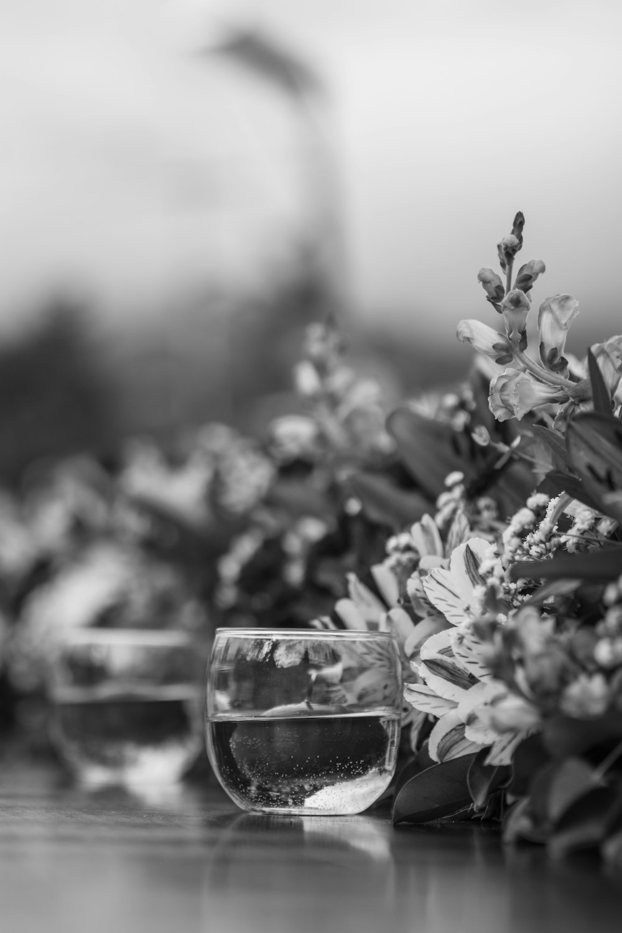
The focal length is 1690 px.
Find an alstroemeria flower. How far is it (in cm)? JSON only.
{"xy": [465, 706], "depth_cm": 63.9}
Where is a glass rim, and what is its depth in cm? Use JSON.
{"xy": [302, 634], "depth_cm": 69.2}
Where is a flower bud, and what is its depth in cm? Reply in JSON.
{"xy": [556, 329], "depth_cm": 64.5}
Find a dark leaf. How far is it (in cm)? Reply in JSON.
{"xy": [426, 449], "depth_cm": 84.1}
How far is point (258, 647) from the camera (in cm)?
69.6
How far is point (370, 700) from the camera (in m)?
0.69
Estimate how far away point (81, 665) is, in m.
1.05
